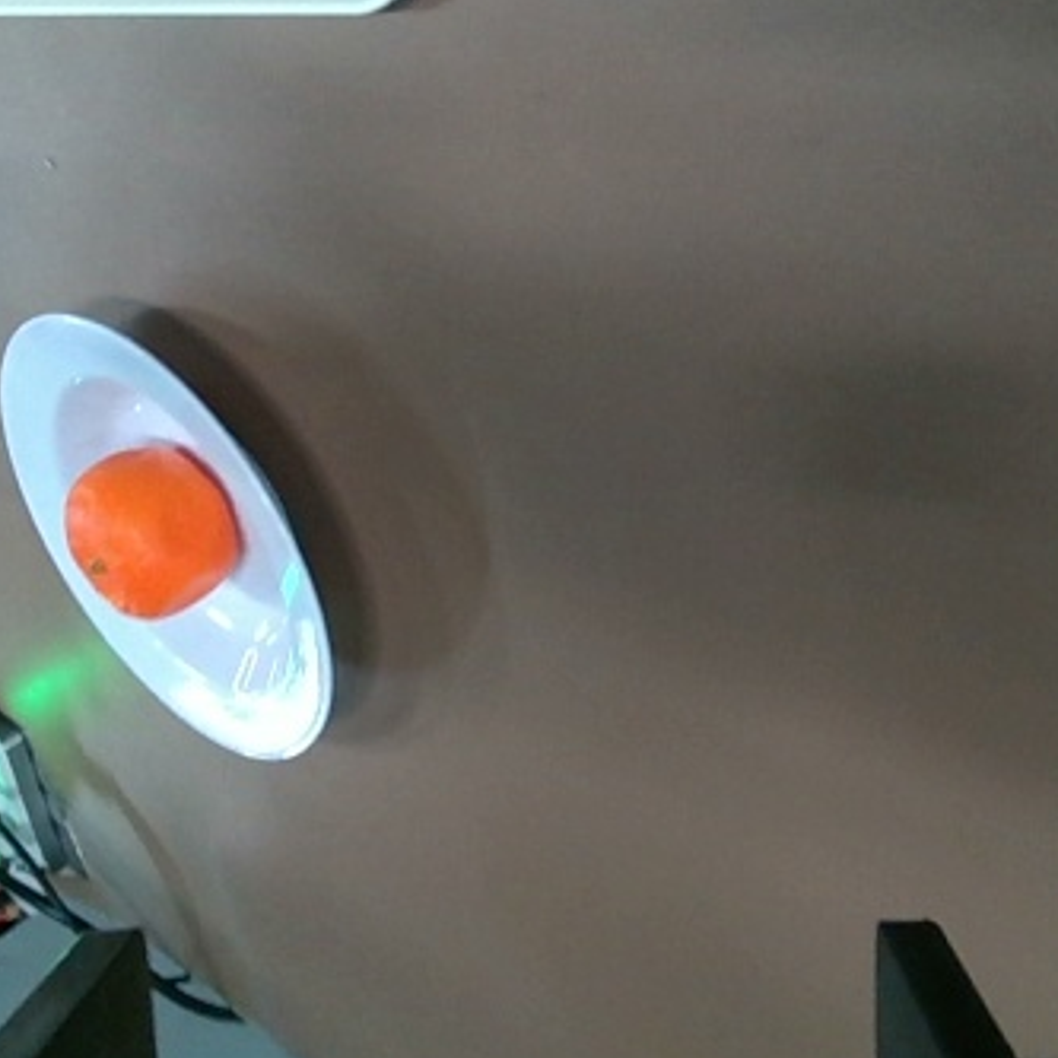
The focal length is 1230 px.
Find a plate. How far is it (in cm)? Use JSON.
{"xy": [258, 662], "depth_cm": 55.4}
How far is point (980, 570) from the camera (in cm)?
31.5
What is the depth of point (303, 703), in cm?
52.4
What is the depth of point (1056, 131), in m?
0.253
